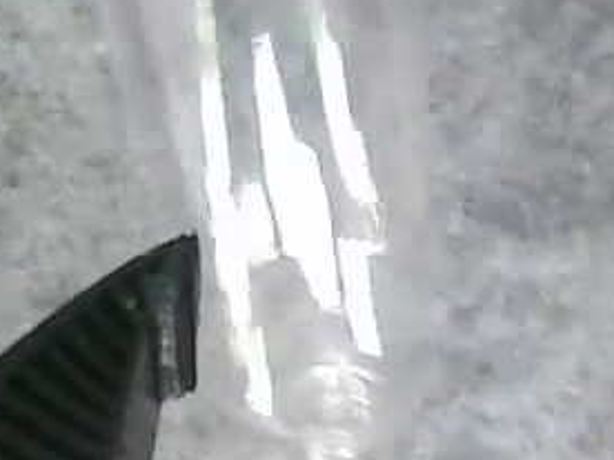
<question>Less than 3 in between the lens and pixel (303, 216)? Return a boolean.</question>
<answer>False</answer>
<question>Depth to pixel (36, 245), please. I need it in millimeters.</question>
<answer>It's roughly 179 mm from the lens.</answer>
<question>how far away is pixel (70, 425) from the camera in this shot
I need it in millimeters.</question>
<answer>About 101 mm from the camera.</answer>
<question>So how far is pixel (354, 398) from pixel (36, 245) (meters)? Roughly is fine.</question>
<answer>Around 0.07 m, point to point.</answer>
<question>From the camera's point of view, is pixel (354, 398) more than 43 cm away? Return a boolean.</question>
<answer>False</answer>
